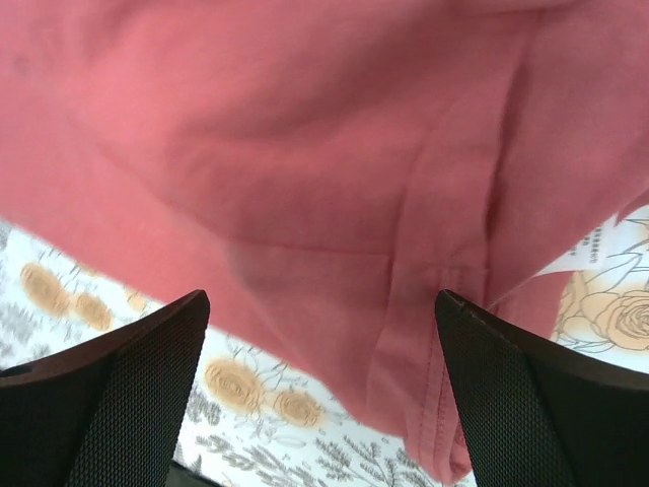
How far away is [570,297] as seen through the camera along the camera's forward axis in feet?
0.497

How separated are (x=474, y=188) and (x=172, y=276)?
156mm

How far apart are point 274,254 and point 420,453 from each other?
0.106m

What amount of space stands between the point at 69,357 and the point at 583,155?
0.141 m

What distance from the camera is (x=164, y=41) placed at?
0.455 ft

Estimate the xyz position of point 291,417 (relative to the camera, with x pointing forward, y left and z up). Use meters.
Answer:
(0.234, 0.020, -0.100)

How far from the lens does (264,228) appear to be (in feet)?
0.543

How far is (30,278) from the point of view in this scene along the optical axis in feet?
0.865

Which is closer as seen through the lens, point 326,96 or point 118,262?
point 326,96

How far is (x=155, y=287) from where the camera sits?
0.718 feet

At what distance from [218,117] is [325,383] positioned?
13.3 cm

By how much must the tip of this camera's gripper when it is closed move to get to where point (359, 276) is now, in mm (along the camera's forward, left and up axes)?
(17, -16, 7)

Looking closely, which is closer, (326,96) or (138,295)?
(326,96)

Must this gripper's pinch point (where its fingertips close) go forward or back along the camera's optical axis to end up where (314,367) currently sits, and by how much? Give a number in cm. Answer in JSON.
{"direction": "forward", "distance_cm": 4.7}

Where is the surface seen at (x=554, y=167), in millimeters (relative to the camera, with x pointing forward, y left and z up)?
(118, -68, 24)

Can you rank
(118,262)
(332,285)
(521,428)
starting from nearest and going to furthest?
(521,428), (332,285), (118,262)

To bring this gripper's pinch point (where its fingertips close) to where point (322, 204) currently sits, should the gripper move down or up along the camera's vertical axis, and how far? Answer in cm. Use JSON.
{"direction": "up", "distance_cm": 3.6}

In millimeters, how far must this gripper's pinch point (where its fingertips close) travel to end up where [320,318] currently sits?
34

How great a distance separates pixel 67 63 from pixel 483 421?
0.649 ft

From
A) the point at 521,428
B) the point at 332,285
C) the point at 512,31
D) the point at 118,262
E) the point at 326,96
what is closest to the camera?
the point at 521,428

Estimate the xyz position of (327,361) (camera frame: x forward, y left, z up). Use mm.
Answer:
(190, -1, -54)

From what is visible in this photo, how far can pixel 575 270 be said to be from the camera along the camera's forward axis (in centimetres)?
14.3

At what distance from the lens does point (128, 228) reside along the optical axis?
0.205 meters

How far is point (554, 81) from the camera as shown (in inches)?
4.42

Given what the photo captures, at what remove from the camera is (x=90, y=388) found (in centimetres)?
7.5

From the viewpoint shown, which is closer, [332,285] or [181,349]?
[181,349]

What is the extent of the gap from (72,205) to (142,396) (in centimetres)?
15.8
